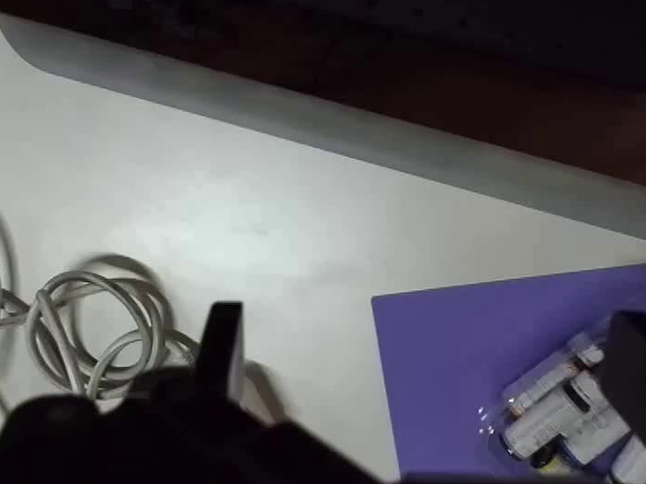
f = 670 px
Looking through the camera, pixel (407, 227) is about 495 mm away.
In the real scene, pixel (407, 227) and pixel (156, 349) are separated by 218 mm, point to point.
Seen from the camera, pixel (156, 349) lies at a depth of 528 mm.
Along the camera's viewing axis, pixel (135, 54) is 507 mm out.
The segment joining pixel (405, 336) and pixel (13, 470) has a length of 436 mm.
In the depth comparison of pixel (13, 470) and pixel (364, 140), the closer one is pixel (13, 470).
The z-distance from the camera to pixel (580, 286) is 481 mm.
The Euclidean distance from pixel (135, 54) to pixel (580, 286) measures 367 mm.
